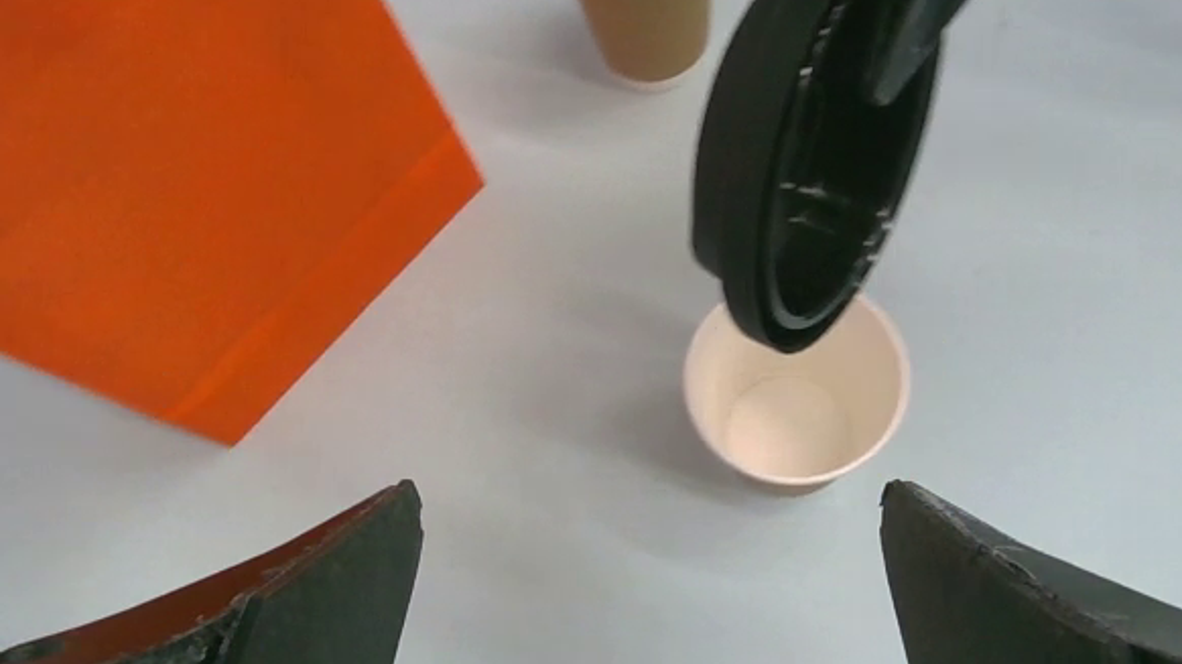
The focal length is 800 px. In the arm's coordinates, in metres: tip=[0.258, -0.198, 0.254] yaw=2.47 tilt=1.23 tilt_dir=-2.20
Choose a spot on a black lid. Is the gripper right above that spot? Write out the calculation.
Black lid: at (841, 133)
Going straight down, the gripper lands at: (724, 625)
Error right in the picture ≈ 0.045 m
Error up in the picture ≈ 0.092 m
Picture right, in the arm's axes = (cos(yaw), sin(yaw)) = (cos(2.47), sin(2.47)) = (-0.783, 0.622)
Picture up, in the arm's axes = (-sin(yaw), cos(yaw)) = (-0.622, -0.783)
Move = error right * picture right + error up * picture up = 0.045 * (-0.783, 0.622) + 0.092 * (-0.622, -0.783) = (-0.092, -0.044) m
Goal = tip + move = (0.258, -0.198) + (-0.092, -0.044) = (0.166, -0.242) m
Distance to move = sqrt((-0.092)^2 + (-0.044)^2) = 0.102 m
Lined up (within 0.02 m)? 0.102 >= 0.02, so no
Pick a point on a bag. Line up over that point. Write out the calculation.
Bag: at (232, 153)
Going straight down, the gripper lands at: (724, 625)
Error right in the picture ≈ -0.185 m
Error up in the picture ≈ 0.177 m
Picture right, in the arm's axes = (cos(yaw), sin(yaw)) = (cos(2.47), sin(2.47)) = (-0.783, 0.622)
Picture up, in the arm's axes = (-sin(yaw), cos(yaw)) = (-0.622, -0.783)
Move = error right * picture right + error up * picture up = -0.185 * (-0.783, 0.622) + 0.177 * (-0.622, -0.783) = (0.035, -0.254) m
Goal = tip + move = (0.258, -0.198) + (0.035, -0.254) = (0.293, -0.452) m
Distance to move = sqrt(0.035^2 + (-0.254)^2) = 0.256 m
Lined up before the move (within 0.02 m)? 0.256 >= 0.02, so no
